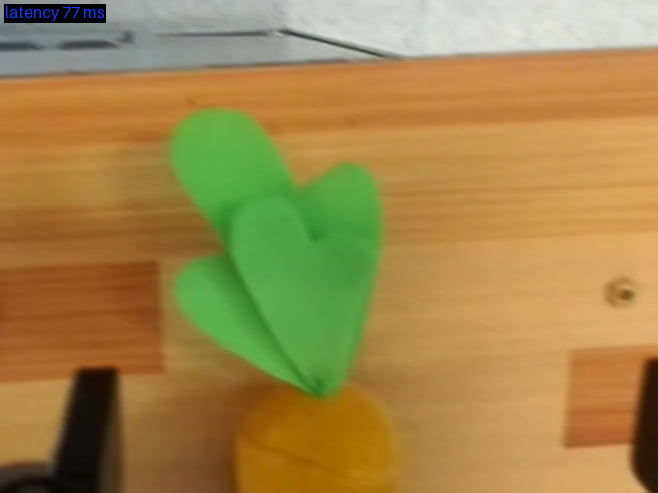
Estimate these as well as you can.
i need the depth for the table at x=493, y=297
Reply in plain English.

The z-distance from the camera to the table at x=493, y=297 is 25.4 cm.

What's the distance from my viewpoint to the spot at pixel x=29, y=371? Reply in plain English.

The distance from the camera to the spot at pixel x=29, y=371 comes out to 24.2 cm.

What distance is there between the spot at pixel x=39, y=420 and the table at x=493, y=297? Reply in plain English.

Taking depth into account, the spot at pixel x=39, y=420 and the table at x=493, y=297 are 12.4 cm apart.

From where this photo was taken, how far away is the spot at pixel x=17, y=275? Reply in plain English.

The z-distance from the camera to the spot at pixel x=17, y=275 is 23.6 cm.

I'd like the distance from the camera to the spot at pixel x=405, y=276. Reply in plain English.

The spot at pixel x=405, y=276 has a depth from the camera of 24.9 cm.

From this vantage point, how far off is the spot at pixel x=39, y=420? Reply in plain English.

The range from the camera to the spot at pixel x=39, y=420 is 24.6 cm.

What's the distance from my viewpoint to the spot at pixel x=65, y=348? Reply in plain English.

The camera is separated from the spot at pixel x=65, y=348 by 24.2 cm.

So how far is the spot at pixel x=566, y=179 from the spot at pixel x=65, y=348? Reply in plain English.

The spot at pixel x=566, y=179 and the spot at pixel x=65, y=348 sit about 13.4 cm from each other.

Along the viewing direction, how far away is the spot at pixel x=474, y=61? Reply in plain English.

From the lens, the spot at pixel x=474, y=61 is about 23.9 cm away.

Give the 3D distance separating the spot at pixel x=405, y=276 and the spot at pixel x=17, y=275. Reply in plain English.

The distance of the spot at pixel x=405, y=276 from the spot at pixel x=17, y=275 is about 10.0 cm.

